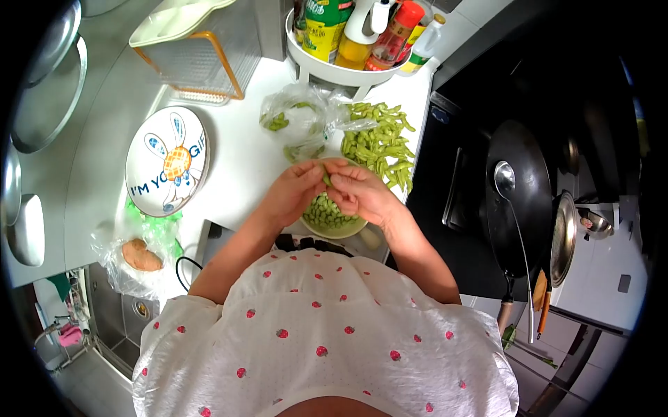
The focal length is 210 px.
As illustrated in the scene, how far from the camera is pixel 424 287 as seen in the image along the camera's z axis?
29.0 centimetres

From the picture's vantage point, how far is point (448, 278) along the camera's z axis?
28.7 cm

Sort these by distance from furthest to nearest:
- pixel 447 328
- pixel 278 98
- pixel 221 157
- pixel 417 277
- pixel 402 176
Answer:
1. pixel 402 176
2. pixel 221 157
3. pixel 278 98
4. pixel 417 277
5. pixel 447 328

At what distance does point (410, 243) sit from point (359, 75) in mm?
304

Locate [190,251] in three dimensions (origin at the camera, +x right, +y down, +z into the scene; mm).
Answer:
(-309, 99, 394)

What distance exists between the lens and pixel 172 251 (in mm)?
352

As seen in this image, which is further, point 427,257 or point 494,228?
point 494,228

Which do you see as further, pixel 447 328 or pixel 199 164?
pixel 199 164

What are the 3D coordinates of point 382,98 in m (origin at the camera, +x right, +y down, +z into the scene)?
(0.124, -0.258, 0.454)

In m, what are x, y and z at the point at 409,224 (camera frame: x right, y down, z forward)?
(0.116, 0.027, 0.301)

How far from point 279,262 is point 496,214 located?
52.4cm

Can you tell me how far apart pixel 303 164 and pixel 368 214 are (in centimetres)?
11.9

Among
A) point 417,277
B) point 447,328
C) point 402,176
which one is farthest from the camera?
point 402,176

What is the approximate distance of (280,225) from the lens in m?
0.31

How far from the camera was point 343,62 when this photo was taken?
309mm

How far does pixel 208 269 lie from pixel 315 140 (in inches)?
11.72

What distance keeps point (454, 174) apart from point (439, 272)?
0.31m

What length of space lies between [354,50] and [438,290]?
405 millimetres

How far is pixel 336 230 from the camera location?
0.43m

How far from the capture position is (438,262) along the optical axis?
0.967 ft

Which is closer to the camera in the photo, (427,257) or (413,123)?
(427,257)

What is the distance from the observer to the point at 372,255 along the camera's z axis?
0.45 meters

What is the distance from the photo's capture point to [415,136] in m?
0.48
